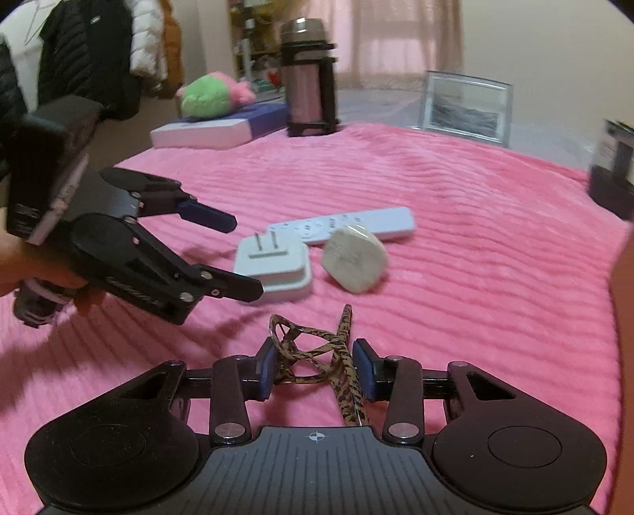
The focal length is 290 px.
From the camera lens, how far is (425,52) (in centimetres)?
142.9

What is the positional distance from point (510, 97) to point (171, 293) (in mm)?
754

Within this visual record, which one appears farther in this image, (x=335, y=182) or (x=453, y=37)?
(x=453, y=37)

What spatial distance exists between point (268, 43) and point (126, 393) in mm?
2498

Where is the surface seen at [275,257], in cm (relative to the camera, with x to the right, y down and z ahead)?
(-3.2, -1.2, 23.2)

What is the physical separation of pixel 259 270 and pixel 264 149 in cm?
42.5

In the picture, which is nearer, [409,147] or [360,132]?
[409,147]

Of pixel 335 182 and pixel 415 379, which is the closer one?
pixel 415 379

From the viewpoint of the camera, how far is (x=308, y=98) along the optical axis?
576 mm

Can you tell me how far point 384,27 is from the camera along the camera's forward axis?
1.425 metres

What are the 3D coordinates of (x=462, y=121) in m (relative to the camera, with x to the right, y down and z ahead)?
(0.341, -0.353, 0.567)

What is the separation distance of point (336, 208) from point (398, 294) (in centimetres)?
15.0

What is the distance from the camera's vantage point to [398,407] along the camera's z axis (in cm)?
6.7

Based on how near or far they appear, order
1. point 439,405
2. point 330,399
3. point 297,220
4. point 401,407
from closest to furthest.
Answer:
1. point 401,407
2. point 439,405
3. point 330,399
4. point 297,220

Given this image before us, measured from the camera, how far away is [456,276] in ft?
0.737

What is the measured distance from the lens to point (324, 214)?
323 millimetres

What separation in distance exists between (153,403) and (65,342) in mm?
242

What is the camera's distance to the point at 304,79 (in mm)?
546

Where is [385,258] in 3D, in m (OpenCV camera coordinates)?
(0.052, -0.011, 0.216)

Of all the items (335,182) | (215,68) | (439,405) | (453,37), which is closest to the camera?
(439,405)

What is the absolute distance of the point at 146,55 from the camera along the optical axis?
0.796 metres

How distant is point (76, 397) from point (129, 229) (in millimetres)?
140

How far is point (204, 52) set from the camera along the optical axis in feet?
4.474
